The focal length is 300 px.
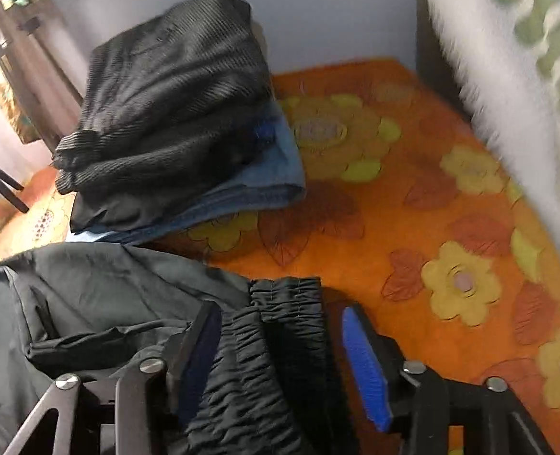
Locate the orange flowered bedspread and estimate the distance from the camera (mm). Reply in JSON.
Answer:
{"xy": [446, 239], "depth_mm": 186}

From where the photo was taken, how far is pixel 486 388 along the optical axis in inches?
2.36

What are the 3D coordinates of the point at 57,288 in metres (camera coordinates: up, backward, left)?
(-0.054, -0.209, 0.203)

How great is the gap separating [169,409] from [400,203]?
0.205 metres

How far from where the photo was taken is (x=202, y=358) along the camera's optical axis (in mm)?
85

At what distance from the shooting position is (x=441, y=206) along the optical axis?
0.203m

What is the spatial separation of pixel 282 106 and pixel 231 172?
16.6 cm

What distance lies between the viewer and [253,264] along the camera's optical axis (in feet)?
0.675

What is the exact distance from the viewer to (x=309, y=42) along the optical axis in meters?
0.357

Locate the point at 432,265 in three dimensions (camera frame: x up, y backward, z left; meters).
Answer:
(-0.025, -0.177, -0.101)

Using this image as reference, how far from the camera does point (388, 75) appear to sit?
345mm

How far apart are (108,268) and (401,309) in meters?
0.221

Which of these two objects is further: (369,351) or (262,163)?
(262,163)

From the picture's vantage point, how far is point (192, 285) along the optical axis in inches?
7.73

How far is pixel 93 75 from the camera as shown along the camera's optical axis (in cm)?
24.8

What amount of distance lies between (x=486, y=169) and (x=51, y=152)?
2.001ft

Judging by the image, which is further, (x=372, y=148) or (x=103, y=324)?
(x=372, y=148)

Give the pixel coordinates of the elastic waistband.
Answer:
(278, 364)
